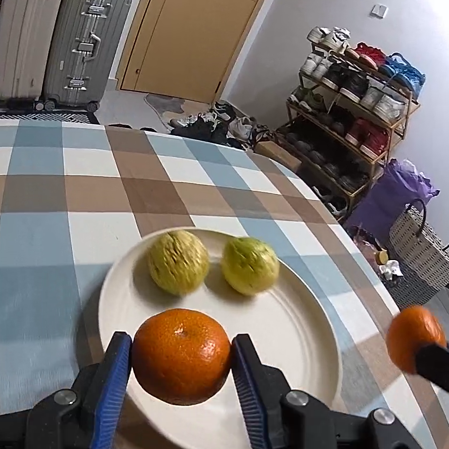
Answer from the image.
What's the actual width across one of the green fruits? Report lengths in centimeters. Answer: 4.6 centimeters
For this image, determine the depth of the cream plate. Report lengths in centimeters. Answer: 24.5 centimeters
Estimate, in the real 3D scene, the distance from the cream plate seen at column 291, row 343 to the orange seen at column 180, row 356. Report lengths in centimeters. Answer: 17.3 centimeters
